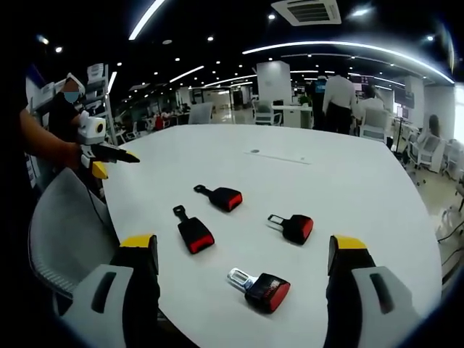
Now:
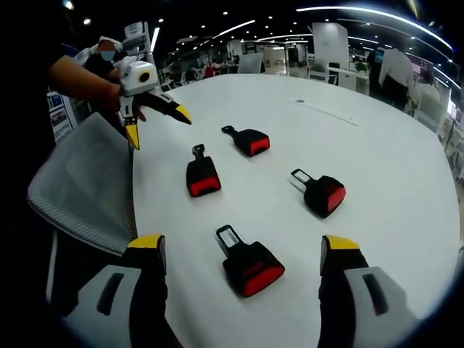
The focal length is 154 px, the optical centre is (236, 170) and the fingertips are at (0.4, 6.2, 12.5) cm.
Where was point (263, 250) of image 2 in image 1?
[270, 276]
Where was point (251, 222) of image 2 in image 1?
[250, 262]
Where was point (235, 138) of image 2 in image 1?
[210, 197]
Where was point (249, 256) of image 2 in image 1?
[262, 283]
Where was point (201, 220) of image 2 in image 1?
[209, 271]
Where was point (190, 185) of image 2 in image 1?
[190, 245]
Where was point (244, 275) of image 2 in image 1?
[266, 296]
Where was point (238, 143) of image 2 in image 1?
[215, 201]
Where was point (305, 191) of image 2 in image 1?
[283, 229]
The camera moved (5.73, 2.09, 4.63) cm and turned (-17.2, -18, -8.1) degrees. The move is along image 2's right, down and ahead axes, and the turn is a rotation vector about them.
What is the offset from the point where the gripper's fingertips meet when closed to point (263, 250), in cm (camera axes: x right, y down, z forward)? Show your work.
Same point in image 1: (270, 276)
Lens distortion: large, but it mostly cancels out here
Corrected for the turn = (270, 276) rotated by (17.2, 18, 8.1) degrees = (304, 232)
Parallax in x = 304 − 263 = 41 px
Pixels from centre = 304 − 236 = 68 px
Depth = (focal length × move right − pixels from centre × move ahead) / parallax = (154 × 5.73 − 68 × 4.63) / 41 = (882.42 − 314.84) / 41 = 567.58 / 41 = 13.8 cm
Right of the camera ≈ 2.7 cm
Down from the camera ≈ 8.1 cm
Offset = (right, down, depth) − fingertips = (2.7, 8.1, 13.8) − (0.4, 6.2, 12.5) = (2.3, 1.9, 1.3) cm
Would the fingertips close on that exact spot? no
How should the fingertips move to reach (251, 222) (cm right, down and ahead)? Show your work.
Same point in image 1: (250, 262)
Lens distortion: large, but it mostly cancels out here
Corrected for the turn = (250, 262) rotated by (17.2, 18, 8.1) degrees = (287, 215)
Parallax in x = 287 − 251 = 36 px
Pixels from centre = 287 − 236 = 51 px
Depth = (focal length × move right − pixels from centre × move ahead) / parallax = (154 × 5.73 − 51 × 4.63) / 36 = (882.42 − 236.13) / 36 = 646.29 / 36 = 18.0 cm
Right of the camera ≈ 1.9 cm
Down from the camera ≈ 6.3 cm
Offset = (right, down, depth) − fingertips = (1.9, 6.3, 18.0) − (0.4, 6.2, 12.5) = (1.5, 0.1, 5.5) cm
Would the fingertips close on that exact spot? no
